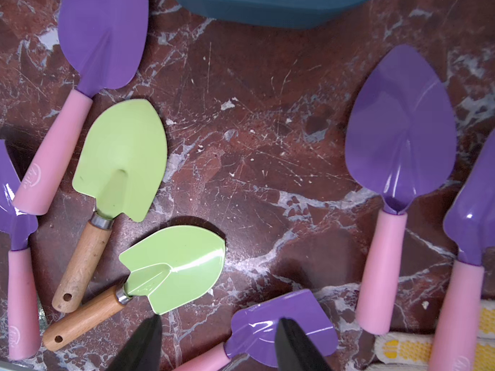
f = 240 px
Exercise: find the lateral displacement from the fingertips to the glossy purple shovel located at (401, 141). 12.9 cm right.
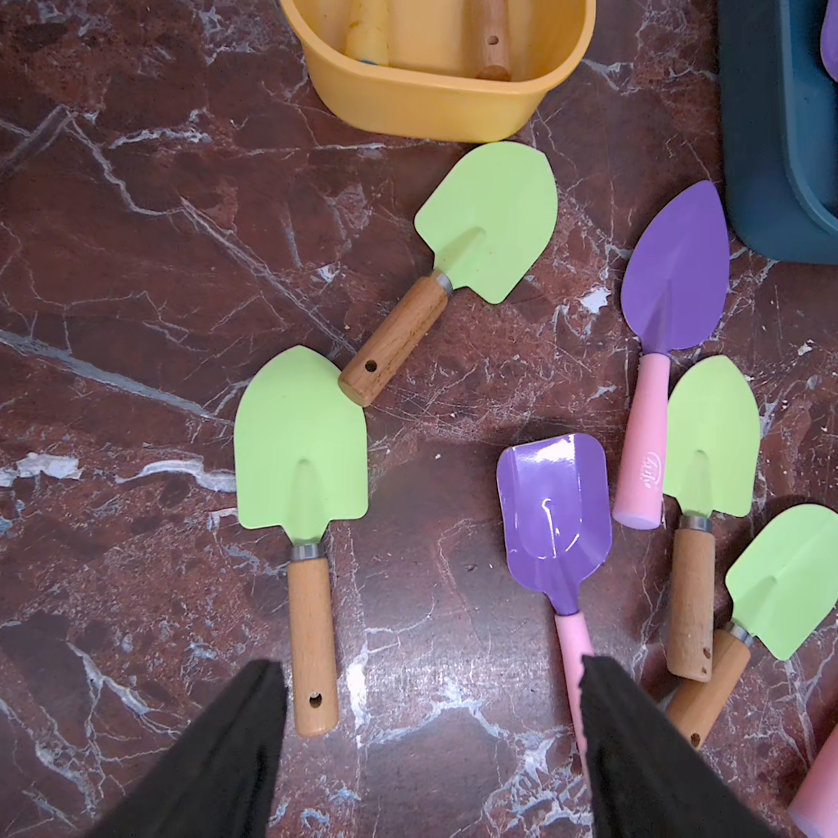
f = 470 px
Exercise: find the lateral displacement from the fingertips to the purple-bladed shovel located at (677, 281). 16.5 cm right.
